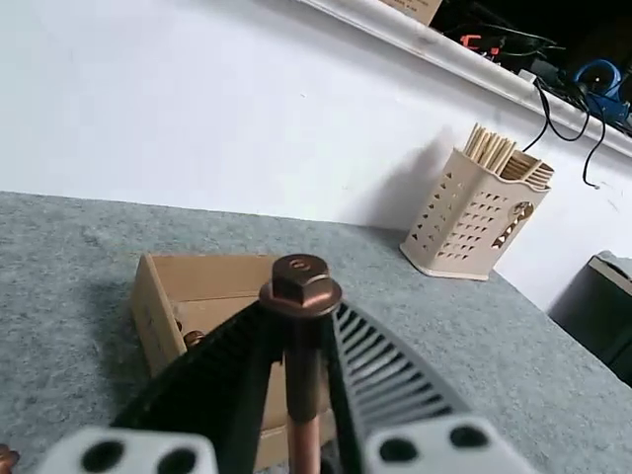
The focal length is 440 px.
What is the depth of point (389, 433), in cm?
7.6
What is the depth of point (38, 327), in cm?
29.8
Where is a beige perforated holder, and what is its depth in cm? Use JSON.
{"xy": [475, 211], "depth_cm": 59.9}
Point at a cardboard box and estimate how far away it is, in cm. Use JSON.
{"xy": [183, 293], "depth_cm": 36.5}
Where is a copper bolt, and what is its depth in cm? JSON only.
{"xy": [10, 458], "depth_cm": 21.1}
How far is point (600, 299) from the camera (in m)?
1.175
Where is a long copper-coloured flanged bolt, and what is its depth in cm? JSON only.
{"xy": [301, 291], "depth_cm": 11.1}
